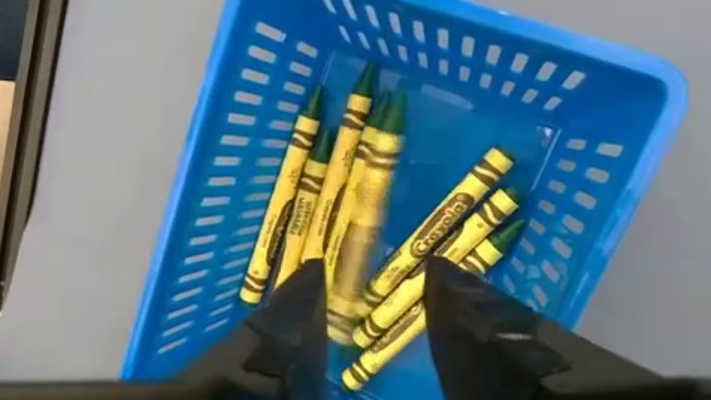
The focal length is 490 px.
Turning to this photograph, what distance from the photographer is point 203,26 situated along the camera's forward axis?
0.642ft

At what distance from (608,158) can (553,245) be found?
2.8cm

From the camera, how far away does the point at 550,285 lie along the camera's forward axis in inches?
5.14

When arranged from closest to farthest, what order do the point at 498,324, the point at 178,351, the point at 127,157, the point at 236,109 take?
the point at 498,324, the point at 236,109, the point at 178,351, the point at 127,157

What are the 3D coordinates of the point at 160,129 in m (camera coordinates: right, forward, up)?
(-0.084, 0.205, 0.031)

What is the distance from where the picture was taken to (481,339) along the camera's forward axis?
7.5 centimetres

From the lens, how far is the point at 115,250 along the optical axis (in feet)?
0.71

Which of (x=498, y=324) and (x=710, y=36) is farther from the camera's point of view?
(x=710, y=36)

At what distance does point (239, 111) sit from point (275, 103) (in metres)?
0.02

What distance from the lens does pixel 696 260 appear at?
6.30 inches

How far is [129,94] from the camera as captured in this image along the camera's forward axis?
8.19 inches

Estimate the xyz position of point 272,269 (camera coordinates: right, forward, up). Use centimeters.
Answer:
(-3.3, 19.3, -2.8)

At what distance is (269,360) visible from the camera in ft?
0.20

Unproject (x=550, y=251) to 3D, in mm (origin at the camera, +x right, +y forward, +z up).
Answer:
(54, 139, -14)

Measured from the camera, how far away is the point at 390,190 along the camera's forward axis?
0.18 meters

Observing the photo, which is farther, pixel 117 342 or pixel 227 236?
pixel 117 342

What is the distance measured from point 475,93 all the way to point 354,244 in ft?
0.22

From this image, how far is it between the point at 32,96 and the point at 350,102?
0.524 ft

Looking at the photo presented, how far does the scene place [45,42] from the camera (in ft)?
0.71

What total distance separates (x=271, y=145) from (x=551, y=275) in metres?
0.10

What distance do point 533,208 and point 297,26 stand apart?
0.10 metres

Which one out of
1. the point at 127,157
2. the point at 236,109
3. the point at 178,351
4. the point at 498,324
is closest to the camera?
the point at 498,324

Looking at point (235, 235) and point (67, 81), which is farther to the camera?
point (67, 81)
